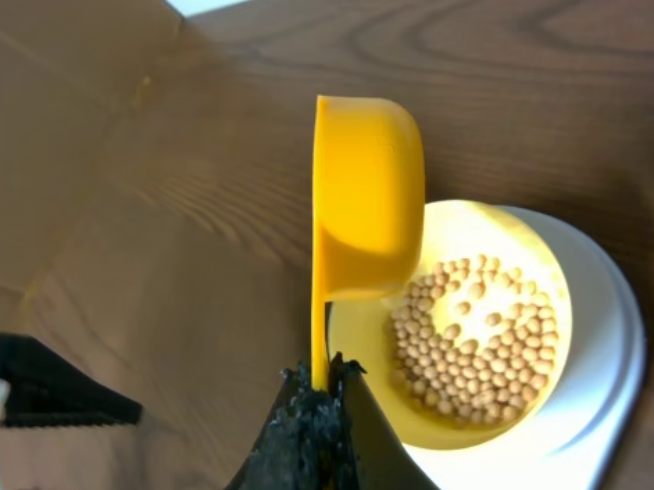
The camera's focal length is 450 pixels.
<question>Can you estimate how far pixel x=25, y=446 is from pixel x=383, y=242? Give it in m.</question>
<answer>Around 0.705 m.</answer>
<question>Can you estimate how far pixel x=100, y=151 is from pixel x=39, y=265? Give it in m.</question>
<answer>Around 0.237 m.</answer>
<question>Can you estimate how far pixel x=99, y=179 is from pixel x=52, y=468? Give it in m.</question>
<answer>Around 0.484 m.</answer>
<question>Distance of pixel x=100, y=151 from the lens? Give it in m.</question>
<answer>About 0.818 m.</answer>
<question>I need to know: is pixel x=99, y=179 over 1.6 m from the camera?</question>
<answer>no</answer>
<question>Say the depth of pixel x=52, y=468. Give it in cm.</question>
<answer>Looks like 53.2 cm.</answer>
